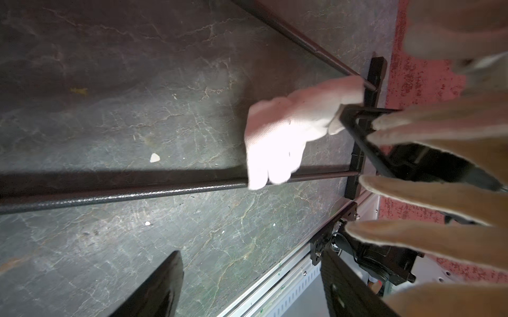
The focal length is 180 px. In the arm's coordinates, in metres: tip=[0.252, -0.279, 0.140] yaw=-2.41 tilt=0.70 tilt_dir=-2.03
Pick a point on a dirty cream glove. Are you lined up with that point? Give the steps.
Dirty cream glove: pixel (288, 121)
Spot straight below the gripper: (185, 191)
Offset right in the picture: about 0.099 m
Offset up in the picture: about 0.063 m
Picture right, in the arm's axes = (cos(yaw), sin(yaw)) = (cos(-2.41), sin(-2.41)) = (-0.744, -0.668)
Picture up, in the arm's axes = (-sin(yaw), cos(yaw)) = (0.668, -0.744)
Move = offset right * picture right + offset up * picture up = 0.099 * (-0.744, -0.668) + 0.063 * (0.668, -0.744) = (-0.032, -0.113) m
Goal = tip + move = (0.252, -0.279) + (-0.032, -0.113) = (0.220, -0.392) m
Length of the move = sqrt((-0.032)^2 + (-0.113)^2) = 0.117 m
Lined up (within 0.02 m)? 0.117 >= 0.02, so no
